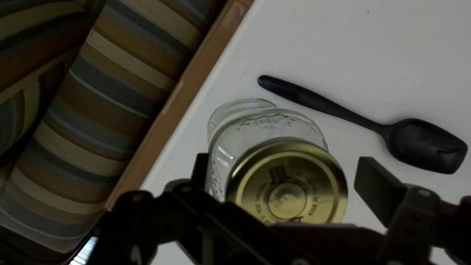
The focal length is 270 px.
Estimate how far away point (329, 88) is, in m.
0.309
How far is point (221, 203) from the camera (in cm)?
9.8
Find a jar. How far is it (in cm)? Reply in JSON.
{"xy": [275, 173], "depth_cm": 13.9}
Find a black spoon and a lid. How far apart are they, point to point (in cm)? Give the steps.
Black spoon: at (424, 146), depth ≈ 30.9 cm
Lid: at (287, 186), depth ≈ 14.0 cm
Gap across the image ≈ 18.9 cm
Depth gap = 30.9 − 14.0 = 16.9 cm
Distance = √(gap across the image² + depth gap²) = √(18.9² + 16.9²) = 25.4 cm
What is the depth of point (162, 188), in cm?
32.2
